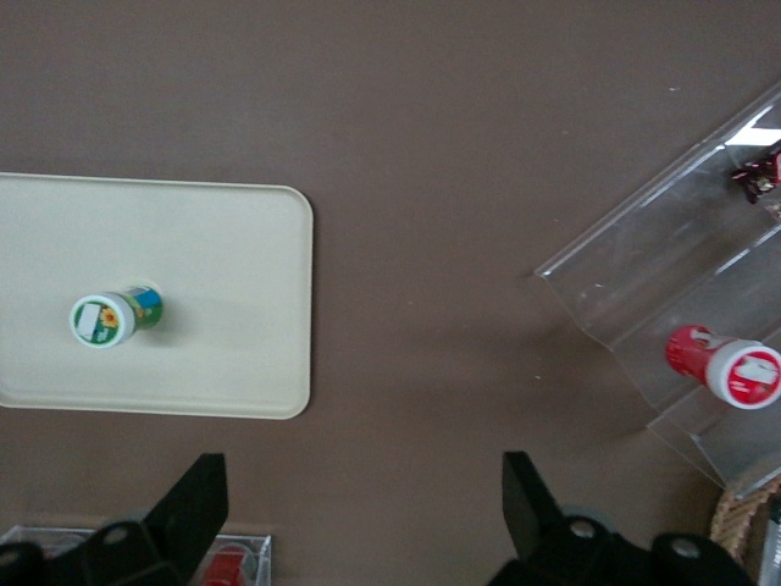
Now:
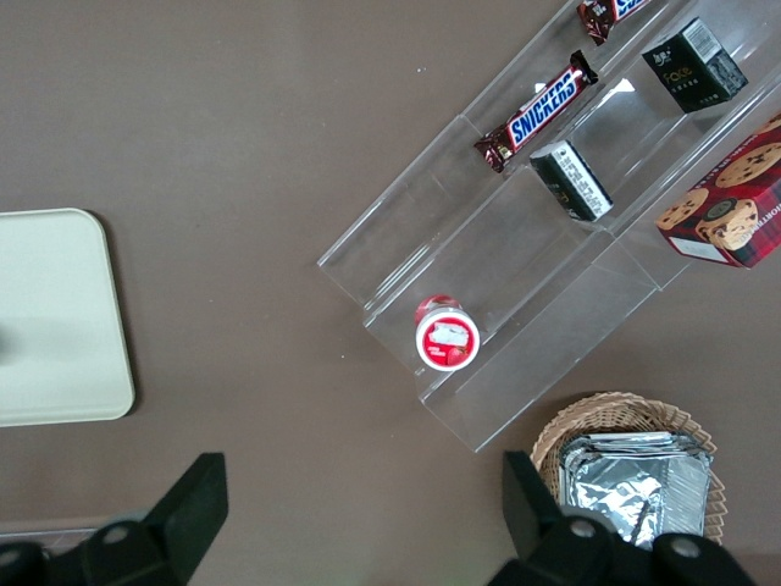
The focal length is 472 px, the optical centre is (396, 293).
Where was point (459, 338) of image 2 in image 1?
[767, 375]
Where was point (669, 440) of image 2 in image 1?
out of view
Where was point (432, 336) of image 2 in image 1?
[739, 370]
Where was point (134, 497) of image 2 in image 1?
[283, 505]
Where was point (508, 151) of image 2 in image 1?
[768, 184]
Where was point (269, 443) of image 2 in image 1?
[441, 462]
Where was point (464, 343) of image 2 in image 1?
[771, 381]
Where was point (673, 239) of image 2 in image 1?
out of view
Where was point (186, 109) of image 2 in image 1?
[423, 97]
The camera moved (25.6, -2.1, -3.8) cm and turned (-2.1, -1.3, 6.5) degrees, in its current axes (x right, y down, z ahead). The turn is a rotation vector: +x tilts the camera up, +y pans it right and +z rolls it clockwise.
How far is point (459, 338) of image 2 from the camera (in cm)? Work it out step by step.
In image 1: (767, 375)
Lens distortion: small
Without the rotation = (767, 375) rotated by (2.1, 1.3, -6.5) degrees = (789, 315)
Disparity in x = 789 - 459 = 330 px
Pixels from centre = 789 - 396 = 393 px
Depth = (focal length · move right - pixels from centre · move ahead) / disparity = (472 · 25.6 - 393 · (-3.8)) / 330 = (12083.2 - (-1493.4)) / 330 = 13576.6 / 330 = 41.1 cm
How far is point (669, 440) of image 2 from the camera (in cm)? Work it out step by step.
In image 1: out of view, so can't triangulate
Depth ≈ 53.5 cm
